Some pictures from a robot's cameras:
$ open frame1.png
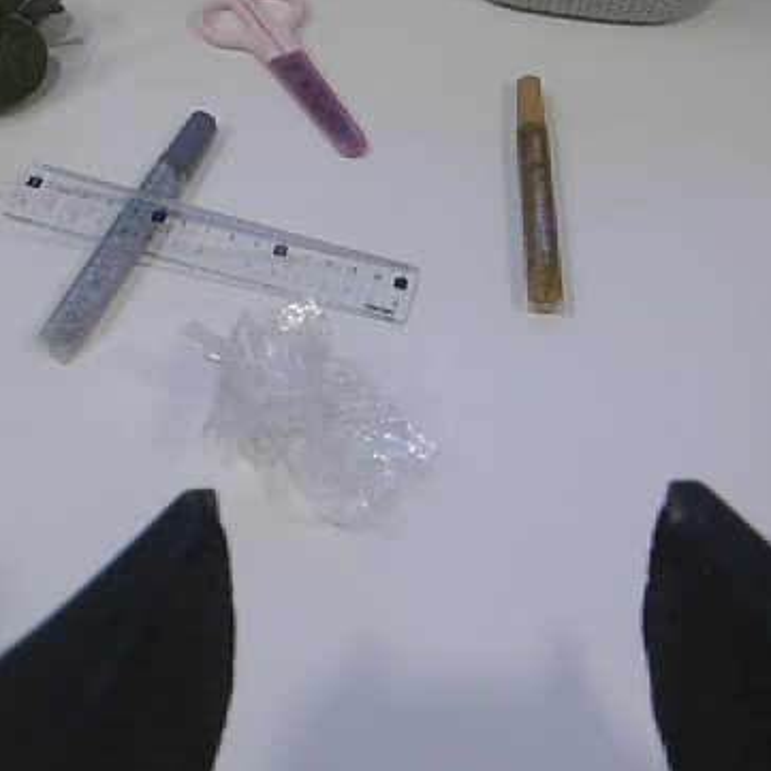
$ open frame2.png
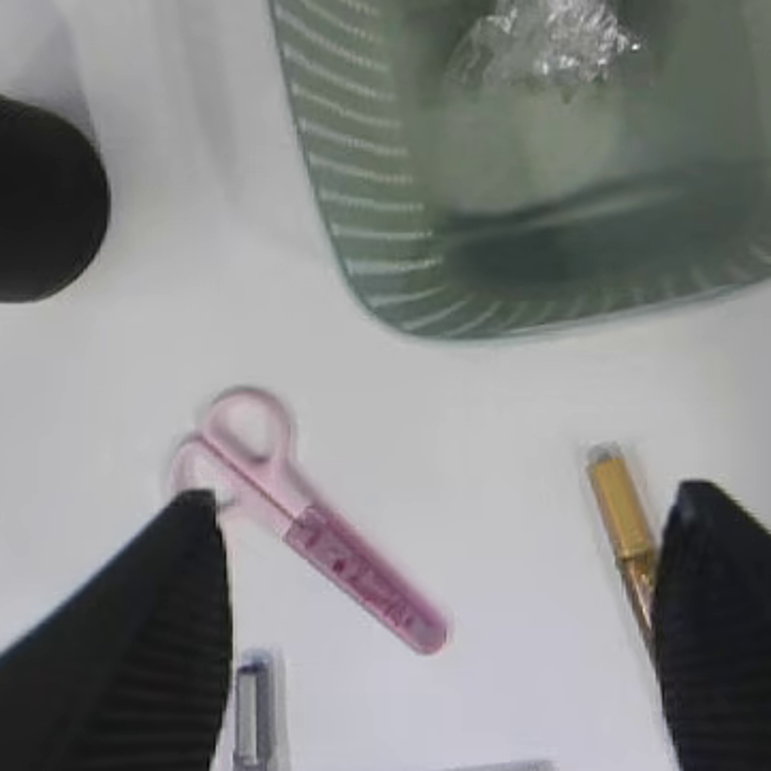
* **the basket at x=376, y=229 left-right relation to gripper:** left
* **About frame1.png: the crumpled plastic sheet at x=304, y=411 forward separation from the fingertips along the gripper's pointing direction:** 235 mm
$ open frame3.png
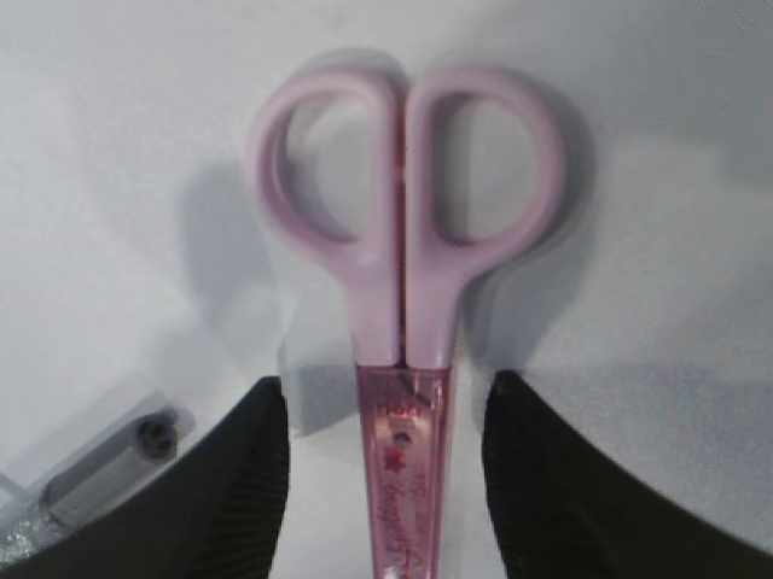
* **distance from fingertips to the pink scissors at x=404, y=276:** 26 mm
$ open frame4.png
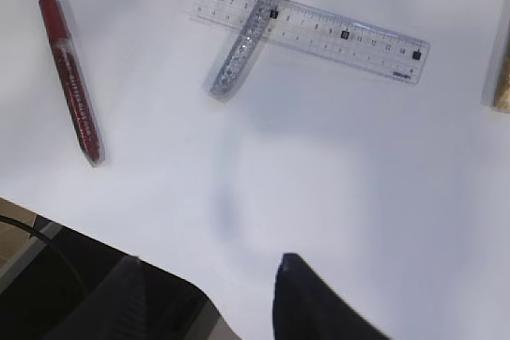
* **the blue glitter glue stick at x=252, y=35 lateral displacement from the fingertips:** right by 37 mm
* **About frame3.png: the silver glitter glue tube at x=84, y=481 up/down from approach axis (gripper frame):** down by 23 mm
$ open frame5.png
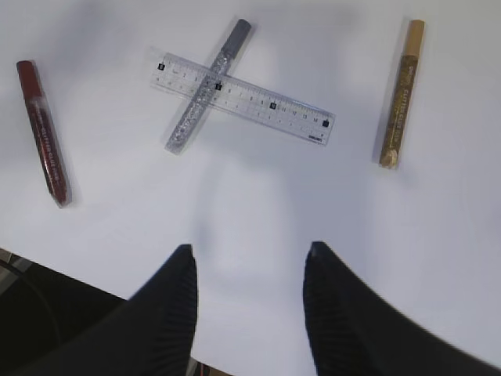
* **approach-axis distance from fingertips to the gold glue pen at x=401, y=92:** 230 mm
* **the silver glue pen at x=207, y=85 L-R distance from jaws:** left by 31 mm
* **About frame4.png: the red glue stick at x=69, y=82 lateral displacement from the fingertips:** left by 97 mm
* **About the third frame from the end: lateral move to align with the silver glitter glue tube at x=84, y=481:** left by 65 mm
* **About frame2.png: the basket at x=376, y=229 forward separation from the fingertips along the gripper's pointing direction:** 213 mm
